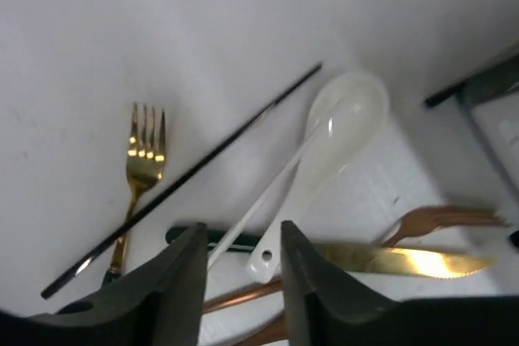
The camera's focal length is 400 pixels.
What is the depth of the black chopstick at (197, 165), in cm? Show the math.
Actual size ≈ 23.6 cm
Edge pixels: (42, 297), (320, 63)
Size in the image = √((320 − 42)² + (297 − 63)²) = 363 px
Depth = focal length × actual size / size in the image = 400 × 23.6 / 363 = 26.0 cm
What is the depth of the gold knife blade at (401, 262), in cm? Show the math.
Actual size ≈ 1.6 cm
Edge pixels: (401, 274), (403, 248)
Size in the image = √((403 − 401)² + (274 − 248)²) = 26 px
Depth = focal length × actual size / size in the image = 400 × 1.6 / 26 = 24.6 cm
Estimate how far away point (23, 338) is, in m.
0.04
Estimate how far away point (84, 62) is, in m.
0.26
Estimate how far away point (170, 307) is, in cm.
8.4
